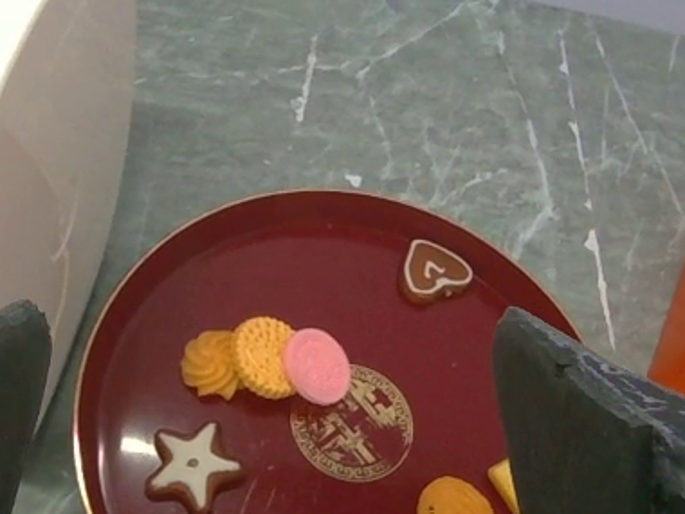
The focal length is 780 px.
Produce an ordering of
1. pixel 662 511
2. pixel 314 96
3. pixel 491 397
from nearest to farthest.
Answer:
1. pixel 662 511
2. pixel 491 397
3. pixel 314 96

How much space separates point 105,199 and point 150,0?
284 mm

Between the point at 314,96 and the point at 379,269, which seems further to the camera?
the point at 314,96

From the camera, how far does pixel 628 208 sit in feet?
1.974

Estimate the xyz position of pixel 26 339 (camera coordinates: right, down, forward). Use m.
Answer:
(-0.056, 0.015, 0.136)

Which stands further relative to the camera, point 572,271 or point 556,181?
point 556,181

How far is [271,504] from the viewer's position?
0.406 meters

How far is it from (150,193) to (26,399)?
15.28 inches

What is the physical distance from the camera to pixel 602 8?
747 millimetres

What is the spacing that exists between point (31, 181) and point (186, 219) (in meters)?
0.235

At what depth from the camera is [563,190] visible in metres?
0.597

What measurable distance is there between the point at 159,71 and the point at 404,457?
13.20 inches

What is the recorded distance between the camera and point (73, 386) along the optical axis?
0.423 m

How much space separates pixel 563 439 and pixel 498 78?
0.584 m

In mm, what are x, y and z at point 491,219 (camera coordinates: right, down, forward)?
(106, -28, 564)

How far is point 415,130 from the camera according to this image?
60.1cm

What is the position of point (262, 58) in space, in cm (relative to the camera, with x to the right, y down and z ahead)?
(-6.4, -15.8, 61.1)

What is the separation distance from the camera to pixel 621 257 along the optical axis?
0.570m

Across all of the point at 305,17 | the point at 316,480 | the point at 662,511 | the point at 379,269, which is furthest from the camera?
the point at 305,17

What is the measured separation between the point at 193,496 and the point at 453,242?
0.235 meters

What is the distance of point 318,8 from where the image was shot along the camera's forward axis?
2.177 ft

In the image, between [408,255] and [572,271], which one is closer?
[408,255]

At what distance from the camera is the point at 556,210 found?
583 millimetres
